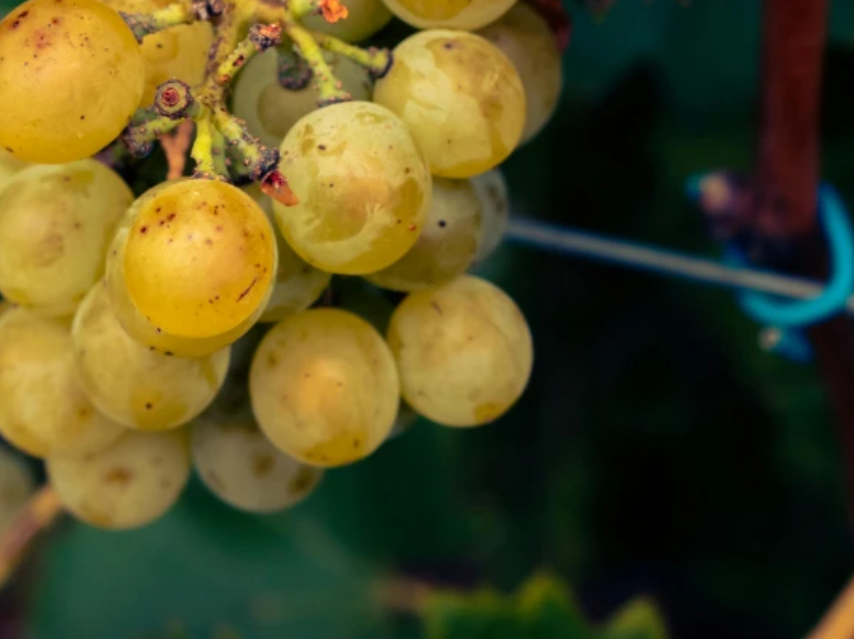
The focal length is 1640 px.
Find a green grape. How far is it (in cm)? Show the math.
Pixel: (58, 77)
Endpoints: (6, 147), (112, 11)
Apparent size = sqrt((112 - 6)^2 + (147 - 11)^2) = 172 px
Actual size ≈ 1.5 cm
Depth = focal length * actual size / apparent size = 1640 * 1.5 / 172 = 14.3 cm
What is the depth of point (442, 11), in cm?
15.8
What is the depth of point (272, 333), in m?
0.162
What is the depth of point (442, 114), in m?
0.154
